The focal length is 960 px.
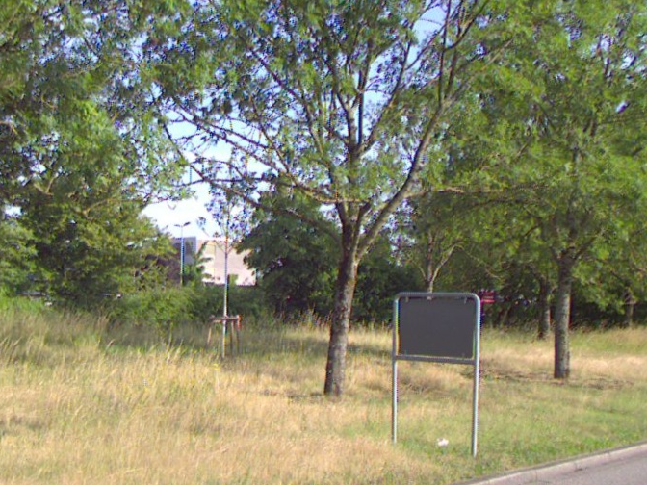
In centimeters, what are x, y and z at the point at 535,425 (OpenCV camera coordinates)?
(257, 223, 1278)

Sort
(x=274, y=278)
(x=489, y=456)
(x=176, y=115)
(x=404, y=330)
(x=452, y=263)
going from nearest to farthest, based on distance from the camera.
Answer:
(x=489, y=456), (x=404, y=330), (x=176, y=115), (x=452, y=263), (x=274, y=278)

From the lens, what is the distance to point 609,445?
467 inches

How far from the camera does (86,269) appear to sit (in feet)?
117

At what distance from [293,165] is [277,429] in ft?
14.2

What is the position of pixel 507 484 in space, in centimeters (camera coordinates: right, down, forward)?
(167, 219, 946)

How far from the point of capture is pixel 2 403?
12308mm

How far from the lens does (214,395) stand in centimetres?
1405

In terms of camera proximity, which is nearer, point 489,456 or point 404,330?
point 489,456

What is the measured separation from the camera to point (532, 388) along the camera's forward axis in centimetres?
2011

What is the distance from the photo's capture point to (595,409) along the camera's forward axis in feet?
52.0

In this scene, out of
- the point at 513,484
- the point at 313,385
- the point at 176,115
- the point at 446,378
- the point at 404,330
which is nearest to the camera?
the point at 513,484

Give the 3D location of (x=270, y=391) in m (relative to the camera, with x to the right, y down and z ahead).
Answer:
(-0.94, 2.52, 16.96)

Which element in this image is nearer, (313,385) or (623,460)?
(623,460)

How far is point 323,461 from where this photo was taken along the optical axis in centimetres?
882

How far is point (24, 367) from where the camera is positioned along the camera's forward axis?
15.5 m

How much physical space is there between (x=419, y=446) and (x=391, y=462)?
123 cm

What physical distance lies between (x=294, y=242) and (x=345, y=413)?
99.1 ft

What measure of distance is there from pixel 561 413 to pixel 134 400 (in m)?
6.64

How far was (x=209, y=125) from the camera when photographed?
15.0m

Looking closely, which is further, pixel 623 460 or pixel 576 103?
pixel 576 103

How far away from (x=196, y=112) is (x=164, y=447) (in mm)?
5617

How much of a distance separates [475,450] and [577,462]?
1034mm
